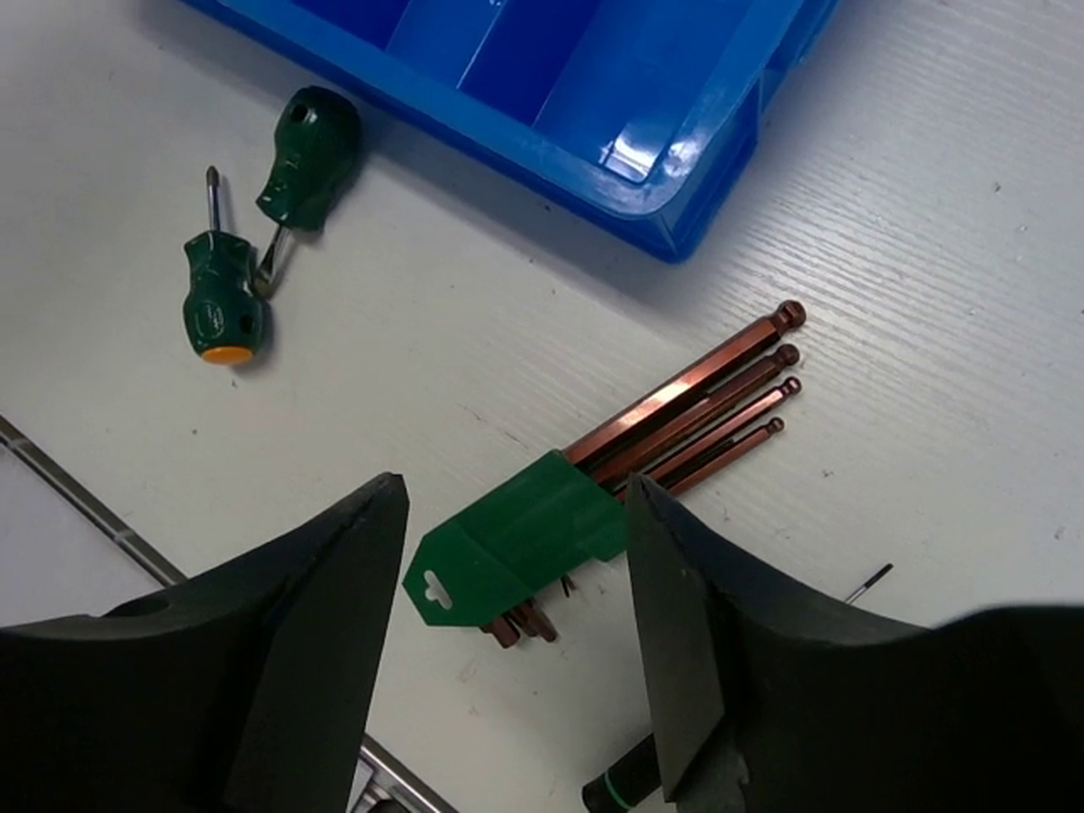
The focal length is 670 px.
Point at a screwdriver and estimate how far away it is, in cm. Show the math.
Pixel: (317, 134)
Opposite edges: (266, 185), (334, 203)
Apparent span = √((334 − 266)² + (203 − 185)²) = 70 px
Real span ≈ 3.0 cm
Distance = focal length × real span ÷ apparent span = 670 × 3.0 ÷ 70 = 28.7 cm
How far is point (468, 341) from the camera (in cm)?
28.8
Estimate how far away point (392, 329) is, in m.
0.299
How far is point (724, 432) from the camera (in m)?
0.248
